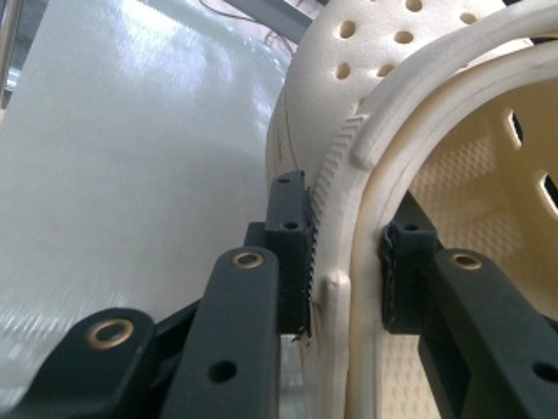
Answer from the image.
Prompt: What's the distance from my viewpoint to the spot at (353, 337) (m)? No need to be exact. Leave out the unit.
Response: 0.08

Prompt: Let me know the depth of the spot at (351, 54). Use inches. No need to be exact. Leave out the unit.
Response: 5

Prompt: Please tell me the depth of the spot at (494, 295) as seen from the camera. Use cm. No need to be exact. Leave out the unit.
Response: 6

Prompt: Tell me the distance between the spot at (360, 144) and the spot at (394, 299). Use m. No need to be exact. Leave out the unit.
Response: 0.03

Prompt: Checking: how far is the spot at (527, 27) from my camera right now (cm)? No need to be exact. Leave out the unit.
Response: 8

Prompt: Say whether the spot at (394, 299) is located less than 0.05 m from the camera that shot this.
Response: No

